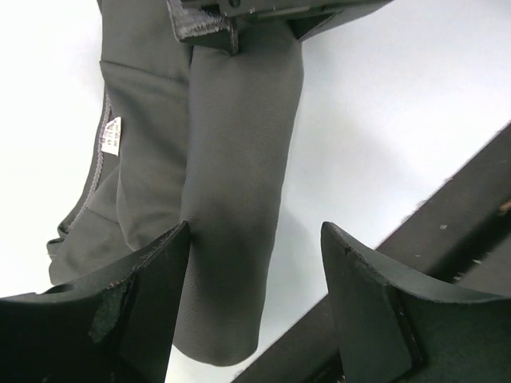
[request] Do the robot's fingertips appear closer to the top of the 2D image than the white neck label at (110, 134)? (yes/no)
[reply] No.
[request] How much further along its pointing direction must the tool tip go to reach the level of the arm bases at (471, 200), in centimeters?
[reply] 3.1 centimeters or so.
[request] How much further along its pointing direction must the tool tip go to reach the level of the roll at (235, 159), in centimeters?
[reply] 3.1 centimeters or so.
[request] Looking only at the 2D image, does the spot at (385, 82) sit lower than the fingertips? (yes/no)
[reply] No.
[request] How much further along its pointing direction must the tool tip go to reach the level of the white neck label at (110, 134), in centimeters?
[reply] 8.3 centimeters or so.
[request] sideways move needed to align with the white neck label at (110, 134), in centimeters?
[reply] 9.7 centimeters to the left.
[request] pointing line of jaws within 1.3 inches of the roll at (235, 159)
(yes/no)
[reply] Yes
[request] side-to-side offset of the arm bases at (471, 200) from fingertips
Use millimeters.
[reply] About 127 millimeters to the right, I think.
